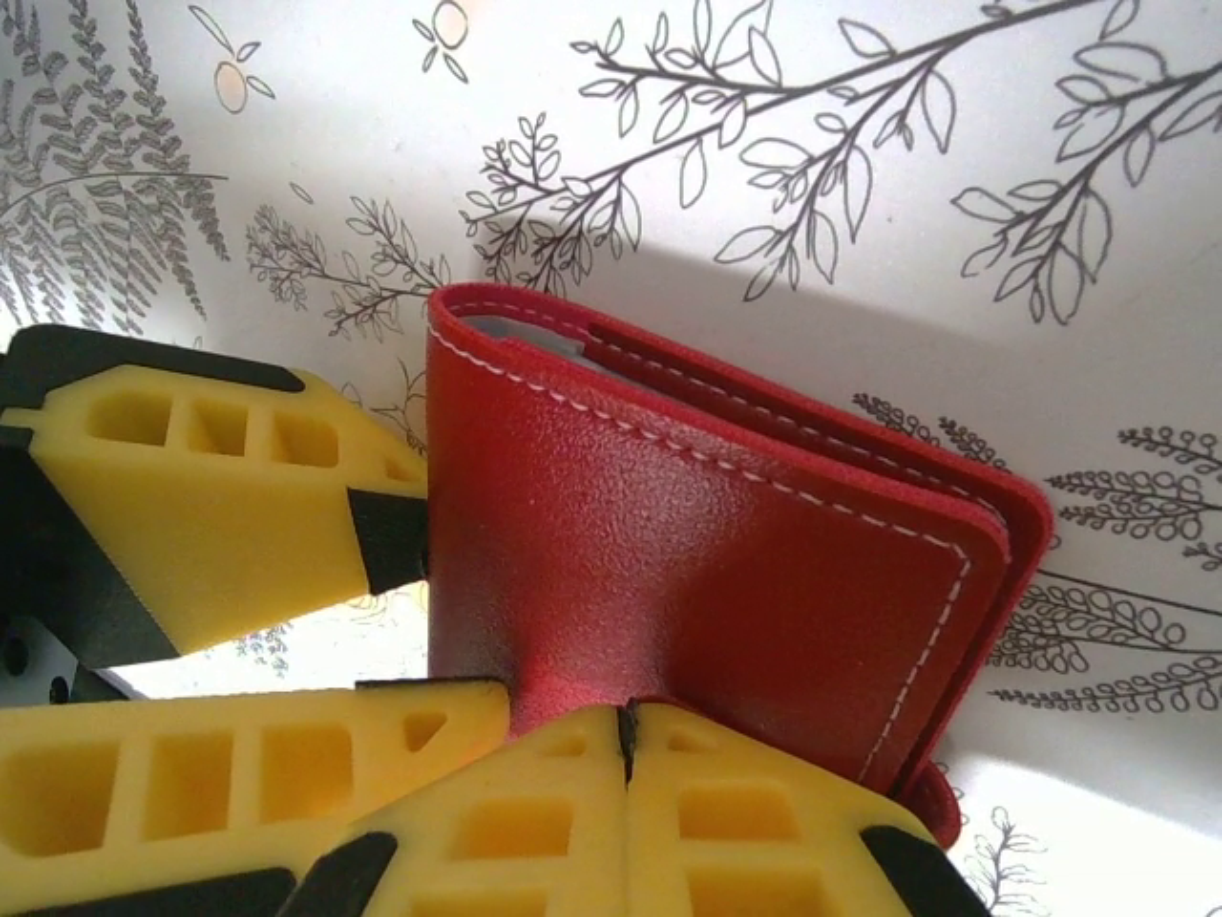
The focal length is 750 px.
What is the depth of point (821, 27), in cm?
7.2
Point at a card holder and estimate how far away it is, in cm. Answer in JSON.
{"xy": [659, 524], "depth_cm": 8.2}
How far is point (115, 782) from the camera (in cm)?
7.5
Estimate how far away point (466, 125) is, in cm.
10.0
